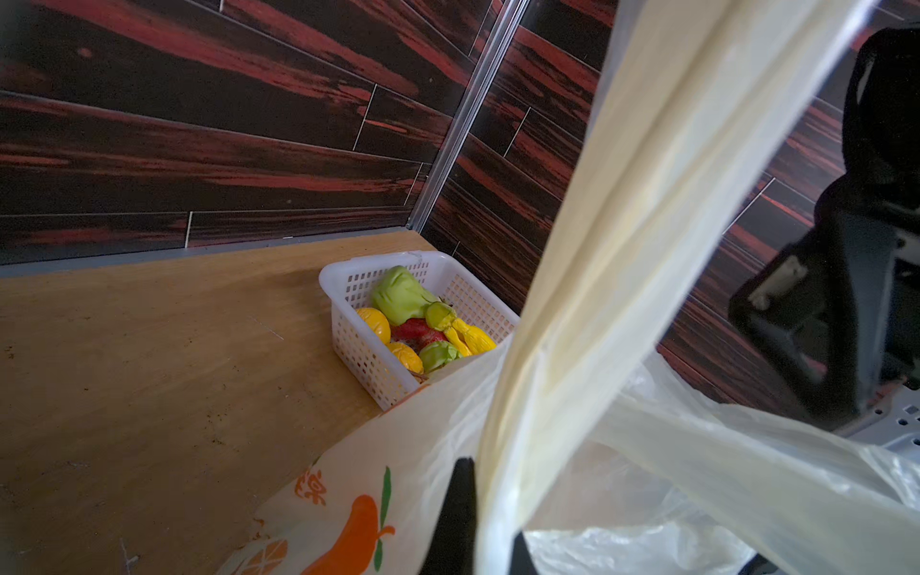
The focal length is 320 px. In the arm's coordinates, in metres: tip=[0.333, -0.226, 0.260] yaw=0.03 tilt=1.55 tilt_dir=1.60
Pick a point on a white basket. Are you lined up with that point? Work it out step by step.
White basket: pixel (350, 278)
Going straight down, the gripper lands at: (472, 479)
Error right in the image: about -0.097 m
Error up in the image: about 0.309 m
Image right, in the arm's axes = (cos(yaw), sin(yaw)) = (cos(0.03), sin(0.03)) = (1.000, 0.030)
Image up, in the arm's axes = (-sin(yaw), cos(yaw)) = (-0.030, 1.000)
Move = error right * image right + error up * image up = -0.097 * (1.000, 0.030) + 0.309 * (-0.030, 1.000) = (-0.106, 0.306) m
Goal = tip + move = (0.333, -0.226) + (-0.106, 0.306) = (0.227, 0.080) m
Distance to move = sqrt((-0.106)^2 + 0.306^2) = 0.324 m
Lined up (within 0.02 m)? 0.324 >= 0.02, so no
